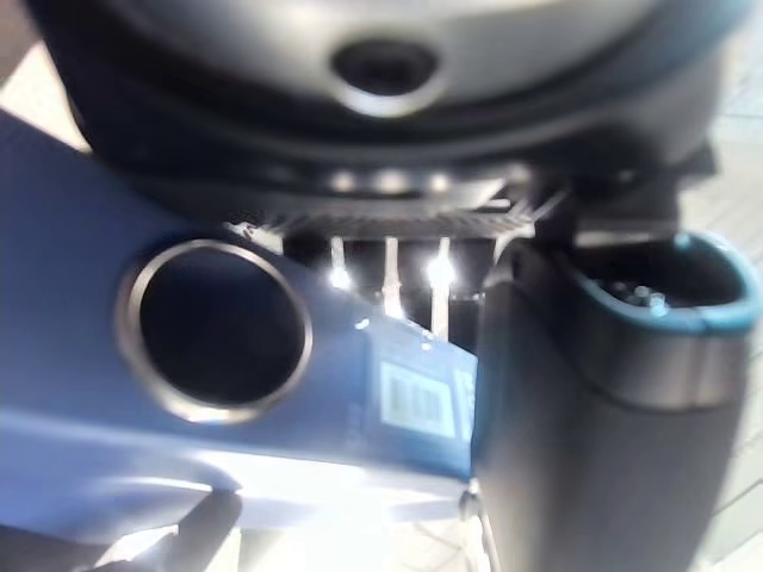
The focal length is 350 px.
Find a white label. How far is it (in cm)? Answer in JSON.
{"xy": [417, 404], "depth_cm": 8.5}
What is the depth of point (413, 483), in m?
0.083
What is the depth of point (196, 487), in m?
0.068
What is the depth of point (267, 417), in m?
0.061
